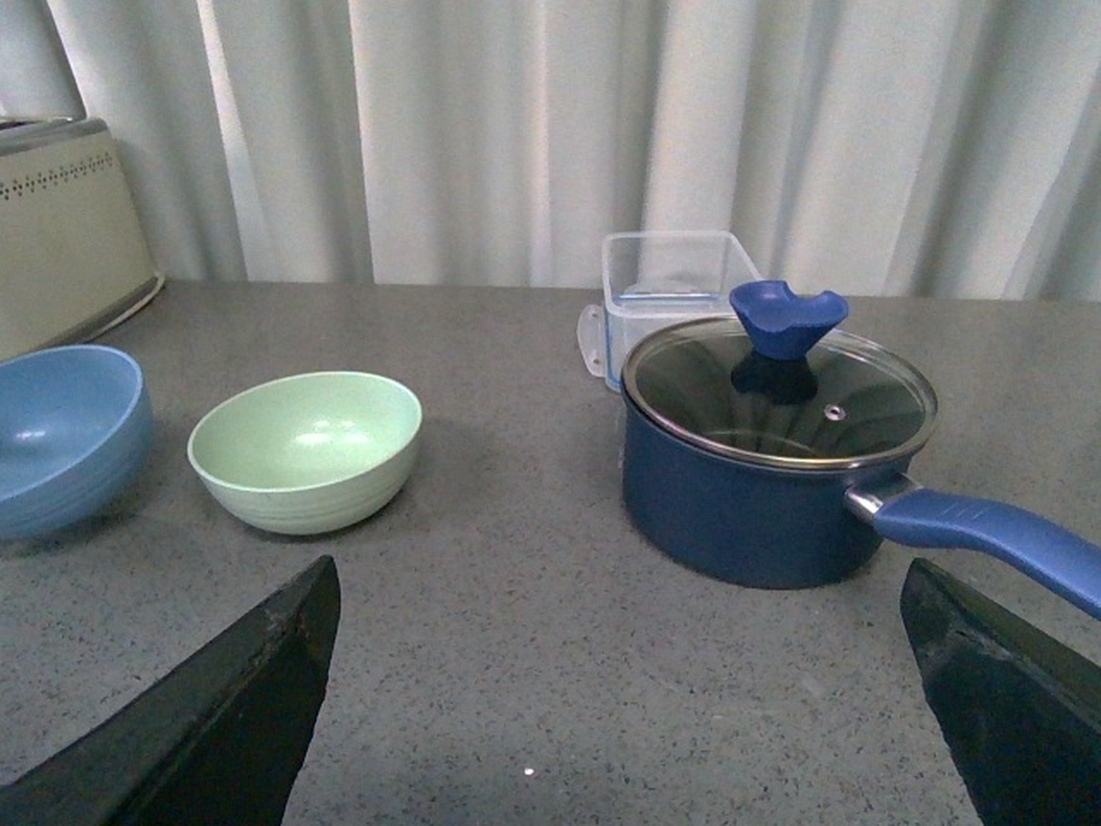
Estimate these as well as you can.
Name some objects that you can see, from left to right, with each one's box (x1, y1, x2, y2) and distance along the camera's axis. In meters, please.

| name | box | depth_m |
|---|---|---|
| blue bowl | [0, 346, 153, 540] | 0.452 |
| white curtain | [0, 0, 1101, 299] | 0.666 |
| beige toaster | [0, 119, 162, 360] | 0.624 |
| light green bowl | [188, 372, 421, 535] | 0.459 |
| clear plastic container | [578, 231, 760, 392] | 0.731 |
| blue cooking pot | [623, 280, 1101, 618] | 0.312 |

